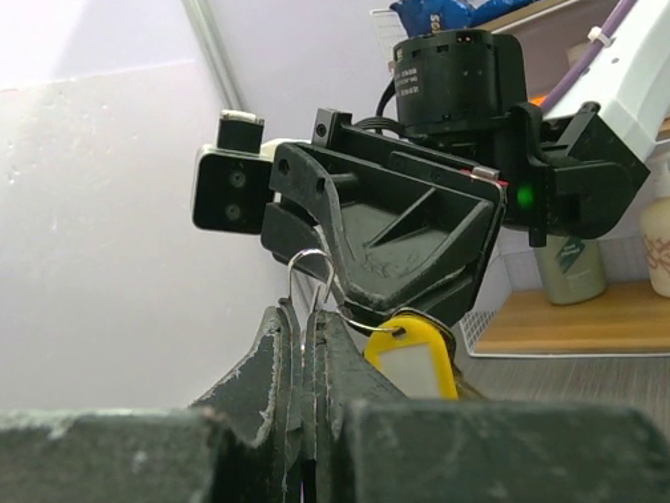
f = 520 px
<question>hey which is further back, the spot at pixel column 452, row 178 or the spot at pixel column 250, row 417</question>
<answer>spot at pixel column 452, row 178</answer>
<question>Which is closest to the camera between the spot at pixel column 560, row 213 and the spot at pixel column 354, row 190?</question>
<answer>spot at pixel column 354, row 190</answer>
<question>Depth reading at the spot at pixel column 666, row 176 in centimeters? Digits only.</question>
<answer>66.7</answer>
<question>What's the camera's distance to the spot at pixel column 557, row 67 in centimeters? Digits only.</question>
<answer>69.0</answer>
